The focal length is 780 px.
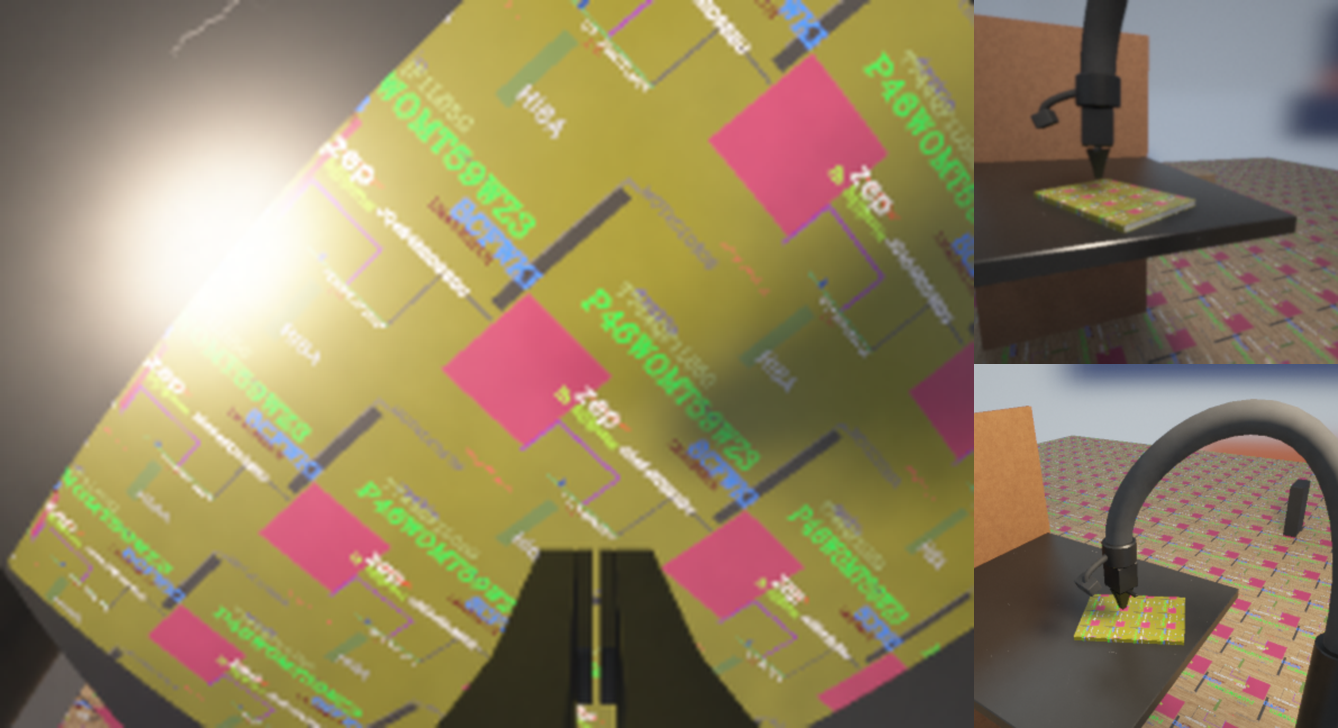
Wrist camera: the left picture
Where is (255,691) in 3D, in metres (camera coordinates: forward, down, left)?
(0.183, 0.083, 0.061)

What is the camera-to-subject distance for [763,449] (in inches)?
5.17

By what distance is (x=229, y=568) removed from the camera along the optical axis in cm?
16.3

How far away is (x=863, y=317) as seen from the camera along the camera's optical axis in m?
0.12

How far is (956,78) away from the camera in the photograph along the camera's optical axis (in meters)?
0.10

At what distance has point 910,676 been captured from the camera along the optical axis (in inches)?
6.59

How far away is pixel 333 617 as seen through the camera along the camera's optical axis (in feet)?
0.54

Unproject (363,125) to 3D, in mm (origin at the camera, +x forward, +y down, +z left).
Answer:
(116, -36, 20)

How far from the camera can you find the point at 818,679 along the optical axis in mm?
156

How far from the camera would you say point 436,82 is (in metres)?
0.11

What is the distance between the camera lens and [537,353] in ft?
0.42

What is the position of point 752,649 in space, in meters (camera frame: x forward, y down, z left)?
(0.154, 0.062, -0.055)
